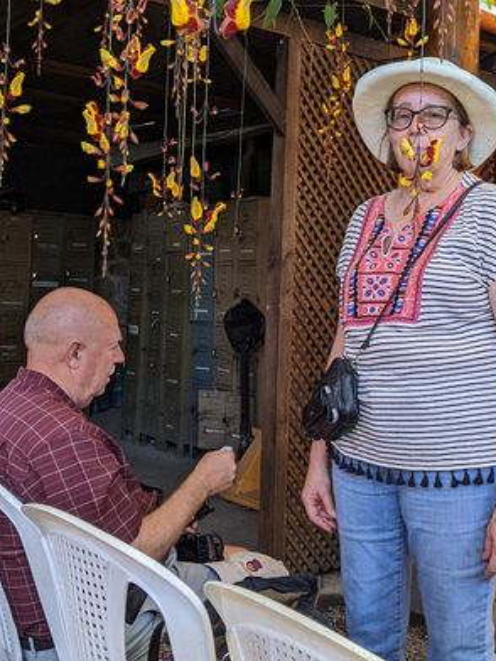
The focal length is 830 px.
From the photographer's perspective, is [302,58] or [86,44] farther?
[86,44]

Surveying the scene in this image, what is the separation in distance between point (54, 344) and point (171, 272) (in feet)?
17.0

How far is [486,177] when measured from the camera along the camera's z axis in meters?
4.13

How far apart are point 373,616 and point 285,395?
6.23 ft

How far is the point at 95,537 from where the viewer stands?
1288 mm

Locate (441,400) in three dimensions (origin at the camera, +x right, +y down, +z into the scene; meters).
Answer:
(0.37, 0.13, 1.59)

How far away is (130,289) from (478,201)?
20.6 ft

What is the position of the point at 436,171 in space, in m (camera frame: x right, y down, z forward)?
(0.39, -0.33, 1.67)

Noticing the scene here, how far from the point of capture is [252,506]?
5.14m

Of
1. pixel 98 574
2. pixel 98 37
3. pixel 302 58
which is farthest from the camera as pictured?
pixel 98 37

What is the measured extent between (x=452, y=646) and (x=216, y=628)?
0.46 m

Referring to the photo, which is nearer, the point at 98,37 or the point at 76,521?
the point at 76,521

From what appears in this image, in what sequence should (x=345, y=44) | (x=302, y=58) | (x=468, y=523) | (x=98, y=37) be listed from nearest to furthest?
(x=468, y=523) < (x=345, y=44) < (x=302, y=58) < (x=98, y=37)

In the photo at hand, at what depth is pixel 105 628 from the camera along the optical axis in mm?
1345

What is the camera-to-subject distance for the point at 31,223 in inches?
317

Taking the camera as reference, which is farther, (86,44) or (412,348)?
(86,44)

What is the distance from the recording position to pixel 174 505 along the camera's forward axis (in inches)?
69.7

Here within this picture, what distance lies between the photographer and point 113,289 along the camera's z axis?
8230mm

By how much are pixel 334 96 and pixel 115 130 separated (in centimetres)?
173

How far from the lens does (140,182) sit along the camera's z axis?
8.32 m

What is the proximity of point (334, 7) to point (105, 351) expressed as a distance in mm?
1970

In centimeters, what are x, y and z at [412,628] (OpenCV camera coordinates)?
(63, 114, 326)

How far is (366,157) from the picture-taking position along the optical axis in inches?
154
